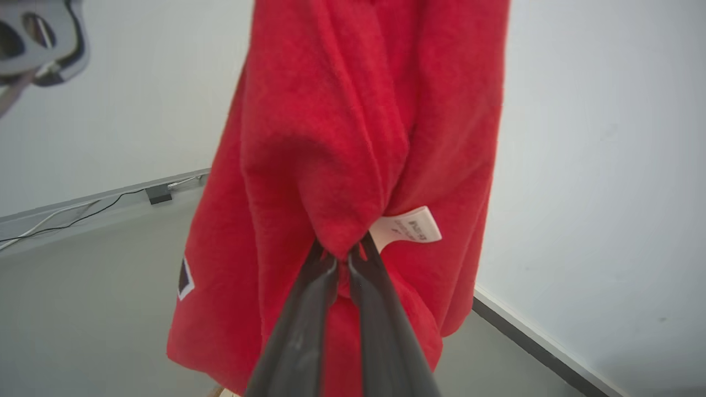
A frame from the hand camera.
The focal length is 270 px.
point (531, 314) vs point (135, 377) nearer:
point (135, 377)
camera depth of point (540, 181):
47.7cm
larger camera distance point (142, 193) or point (76, 334):
point (142, 193)
point (544, 190) depth (from camera):
47.6cm
point (547, 15) depth estimate:
40.0cm
distance from point (76, 334) to point (547, 15):
89.4cm
